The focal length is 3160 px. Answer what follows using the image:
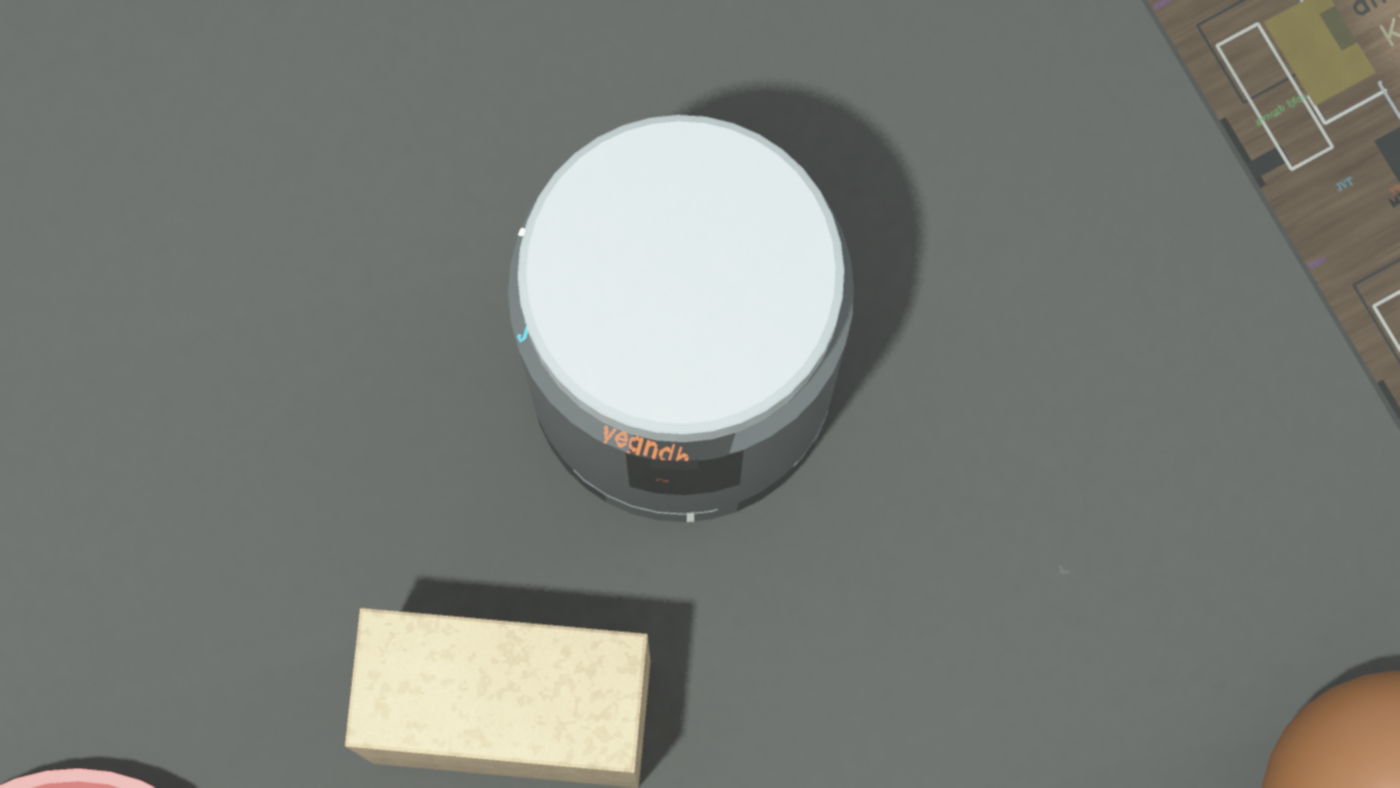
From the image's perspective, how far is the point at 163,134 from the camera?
83.1cm

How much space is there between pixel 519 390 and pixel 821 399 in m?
0.116

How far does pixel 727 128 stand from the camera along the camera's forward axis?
70.0 centimetres

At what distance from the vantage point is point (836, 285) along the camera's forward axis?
695 mm

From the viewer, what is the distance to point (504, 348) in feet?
2.695

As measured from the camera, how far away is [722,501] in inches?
30.75

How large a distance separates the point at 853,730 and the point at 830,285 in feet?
0.511

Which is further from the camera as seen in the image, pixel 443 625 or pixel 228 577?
pixel 228 577

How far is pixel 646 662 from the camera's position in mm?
761

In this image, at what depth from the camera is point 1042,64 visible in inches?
32.89

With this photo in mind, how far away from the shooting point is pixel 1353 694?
2.488 feet

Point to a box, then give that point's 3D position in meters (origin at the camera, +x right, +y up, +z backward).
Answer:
(499, 697), at (-0.047, -0.071, -0.735)

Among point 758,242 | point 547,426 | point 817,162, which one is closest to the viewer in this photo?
point 758,242

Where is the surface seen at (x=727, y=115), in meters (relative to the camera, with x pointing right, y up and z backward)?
(0.007, 0.073, -0.832)

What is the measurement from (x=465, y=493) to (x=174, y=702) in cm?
9.1

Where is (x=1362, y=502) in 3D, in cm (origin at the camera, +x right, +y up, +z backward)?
(17.1, -2.8, -81.5)

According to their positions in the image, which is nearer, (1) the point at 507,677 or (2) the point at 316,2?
(1) the point at 507,677

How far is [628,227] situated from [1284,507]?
0.215 metres
